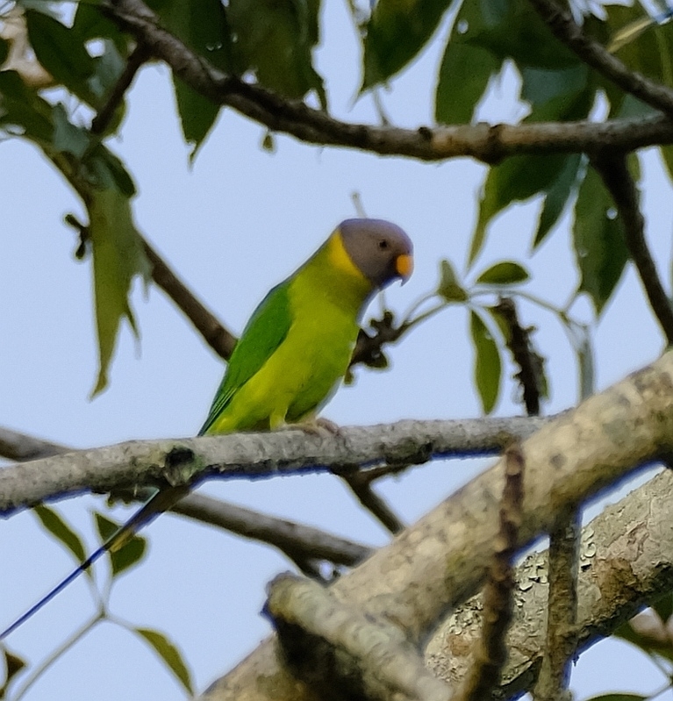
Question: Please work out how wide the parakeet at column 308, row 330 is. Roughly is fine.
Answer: The true width of the parakeet at column 308, row 330 is 6 cm.

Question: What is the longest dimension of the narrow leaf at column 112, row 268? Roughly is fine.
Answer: End to end, the narrow leaf at column 112, row 268 spans about 11 cm.

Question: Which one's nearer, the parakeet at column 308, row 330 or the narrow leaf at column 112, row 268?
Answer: Comparing how far the parakeet at column 308, row 330 and the narrow leaf at column 112, row 268 are from the camera, the nearer is the narrow leaf.

